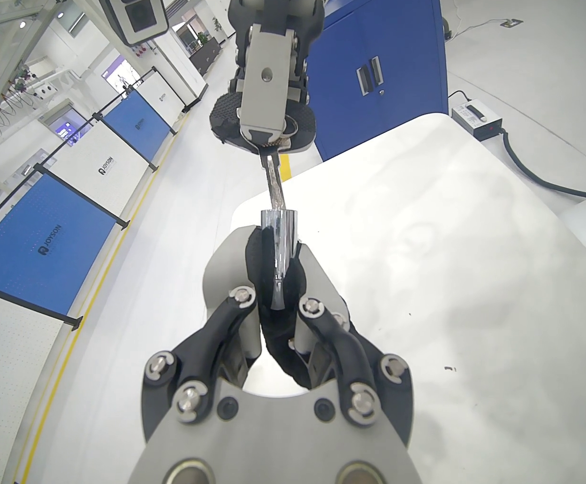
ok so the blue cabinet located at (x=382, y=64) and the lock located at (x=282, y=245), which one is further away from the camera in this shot The blue cabinet is the farther one.
